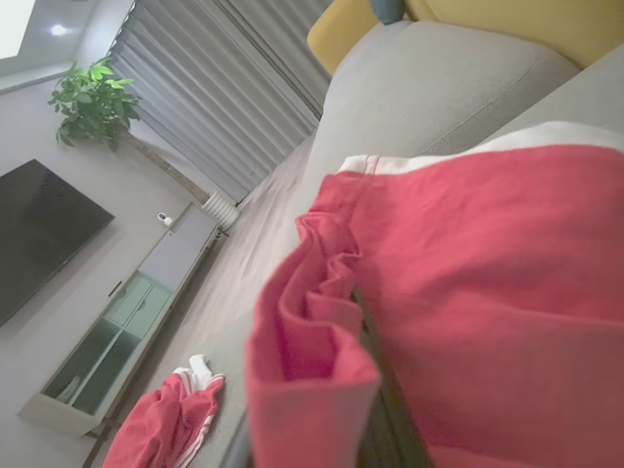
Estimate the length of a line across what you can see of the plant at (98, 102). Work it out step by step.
Actual size ≈ 73.2 cm
Opposite edges: (48, 101), (136, 104)
Size in pixels = √((136 − 48)² + (104 − 101)²) = 88 px
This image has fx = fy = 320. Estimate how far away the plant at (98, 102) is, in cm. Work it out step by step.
Depth = focal length × actual size / size in pixels = 320 × 73.2 / 88 = 266.2 cm
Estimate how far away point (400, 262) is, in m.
0.111
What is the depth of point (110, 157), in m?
3.078
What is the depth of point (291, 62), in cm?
318.0
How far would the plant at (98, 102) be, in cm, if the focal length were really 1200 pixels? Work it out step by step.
Depth = focal length × actual size / size in pixels = 1200 × 73.2 / 88 = 998.2 cm
